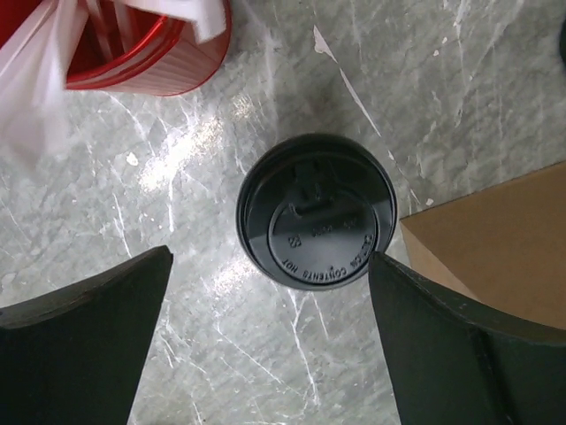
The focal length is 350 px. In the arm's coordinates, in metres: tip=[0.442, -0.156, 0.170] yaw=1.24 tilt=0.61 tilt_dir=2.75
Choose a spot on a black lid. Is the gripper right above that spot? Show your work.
Black lid: pixel (317, 205)
Where the gripper would land: (268, 229)
Offset right in the image ≈ 0.026 m
Offset up in the image ≈ 0.013 m
Image right, in the arm's axes = (cos(yaw), sin(yaw)) = (cos(1.24), sin(1.24)) = (0.325, 0.946)
Image up, in the arm's axes = (-sin(yaw), cos(yaw)) = (-0.946, 0.325)
Move = offset right * image right + offset up * image up = 0.026 * (0.325, 0.946) + 0.013 * (-0.946, 0.325) = (-0.004, 0.029) m
New position = tip + move = (0.442, -0.156) + (-0.004, 0.029) = (0.438, -0.127) m
Length of the move = sqrt((-0.004)^2 + 0.029^2) = 0.029 m
Lined up (within 0.02 m)? 0.029 >= 0.02, so no
